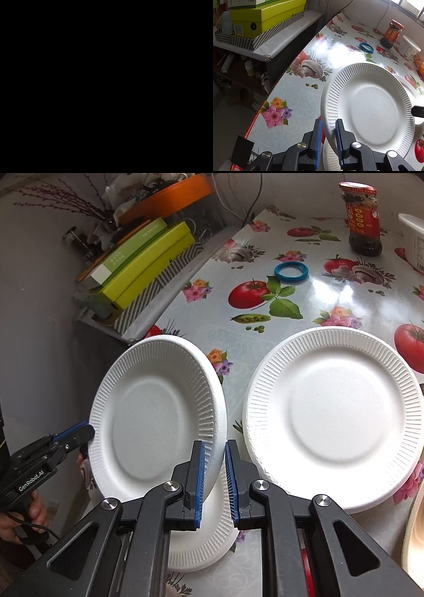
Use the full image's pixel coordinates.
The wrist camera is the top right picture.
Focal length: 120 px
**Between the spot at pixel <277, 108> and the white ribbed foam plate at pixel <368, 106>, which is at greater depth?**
The spot at pixel <277, 108> is more distant.

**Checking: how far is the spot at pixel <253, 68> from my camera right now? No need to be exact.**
Depth: 53 centimeters.

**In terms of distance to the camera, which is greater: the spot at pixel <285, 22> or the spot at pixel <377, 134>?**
I'd go with the spot at pixel <285, 22>.

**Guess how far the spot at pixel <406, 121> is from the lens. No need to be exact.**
15 centimeters.

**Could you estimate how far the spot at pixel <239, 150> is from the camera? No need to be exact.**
Its depth is about 13 centimeters.

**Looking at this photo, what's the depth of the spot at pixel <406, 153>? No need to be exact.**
Roughly 11 centimeters from the viewpoint.

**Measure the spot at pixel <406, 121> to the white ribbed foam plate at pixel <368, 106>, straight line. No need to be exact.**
About 8 centimeters, straight-line.

